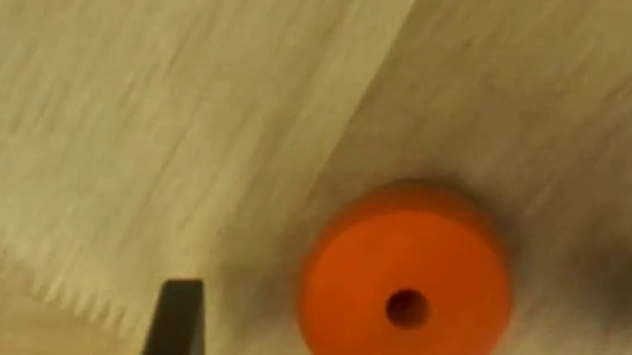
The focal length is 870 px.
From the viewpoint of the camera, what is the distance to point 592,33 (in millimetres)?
158

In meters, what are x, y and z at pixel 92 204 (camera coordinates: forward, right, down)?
(0.165, -0.043, 0.005)

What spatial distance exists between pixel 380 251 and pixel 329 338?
0.02 m

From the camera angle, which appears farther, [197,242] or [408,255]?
[197,242]

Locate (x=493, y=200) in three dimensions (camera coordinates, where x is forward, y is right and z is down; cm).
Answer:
(16.6, 3.3, 0.4)

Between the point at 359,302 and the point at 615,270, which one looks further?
the point at 615,270

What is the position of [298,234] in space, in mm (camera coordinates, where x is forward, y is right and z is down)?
(167, -3, 11)

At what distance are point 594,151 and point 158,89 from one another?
0.08 metres

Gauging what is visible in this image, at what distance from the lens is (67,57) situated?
0.520 ft

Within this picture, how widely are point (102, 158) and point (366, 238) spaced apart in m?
0.05

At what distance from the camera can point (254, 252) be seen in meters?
0.17

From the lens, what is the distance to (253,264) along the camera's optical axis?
168 mm

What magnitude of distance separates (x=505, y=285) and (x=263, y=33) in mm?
61

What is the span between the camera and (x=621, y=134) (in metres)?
0.16

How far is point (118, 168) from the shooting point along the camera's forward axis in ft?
0.54

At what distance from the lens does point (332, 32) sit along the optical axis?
0.16 m

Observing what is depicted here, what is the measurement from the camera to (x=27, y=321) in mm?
171

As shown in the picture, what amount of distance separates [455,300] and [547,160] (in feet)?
0.11

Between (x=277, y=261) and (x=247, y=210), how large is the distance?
0.039ft

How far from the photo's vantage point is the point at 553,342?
17.3 cm
